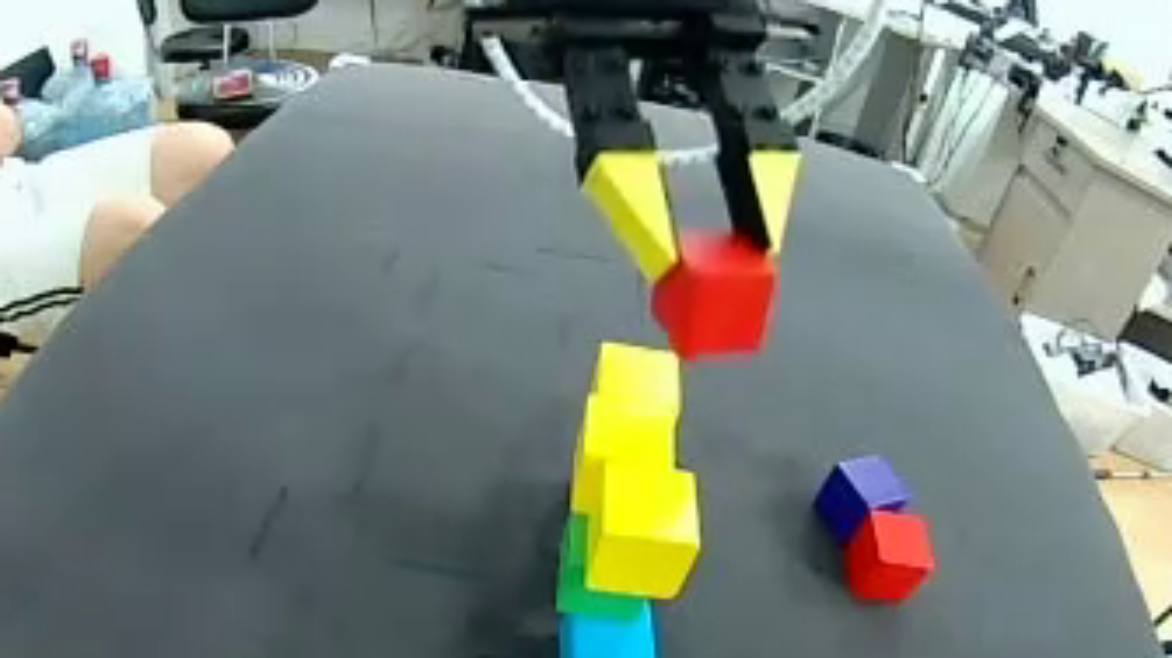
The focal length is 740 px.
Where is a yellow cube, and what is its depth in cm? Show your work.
Pixel: (645, 540)
Edge pixels: (639, 593), (649, 467)
Apparent size = sqrt((649 - 639)**2 + (593 - 467)**2) = 126 px
True size ~ 4.0 cm
Depth = focal length * true size / apparent size = 740 * 4.0 / 126 = 23.5 cm
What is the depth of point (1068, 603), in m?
0.327
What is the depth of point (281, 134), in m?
0.593
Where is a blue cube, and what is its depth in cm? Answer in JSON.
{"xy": [606, 652], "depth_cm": 25.1}
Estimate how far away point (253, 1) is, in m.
1.320
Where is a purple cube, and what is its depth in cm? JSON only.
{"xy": [862, 484], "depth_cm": 32.9}
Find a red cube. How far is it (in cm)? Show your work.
Pixel: (715, 295)
Edge pixels: (713, 232), (713, 355)
Apparent size = 355 - 232 = 123 px
True size ~ 4.0 cm
Depth = focal length * true size / apparent size = 740 * 4.0 / 123 = 24.1 cm
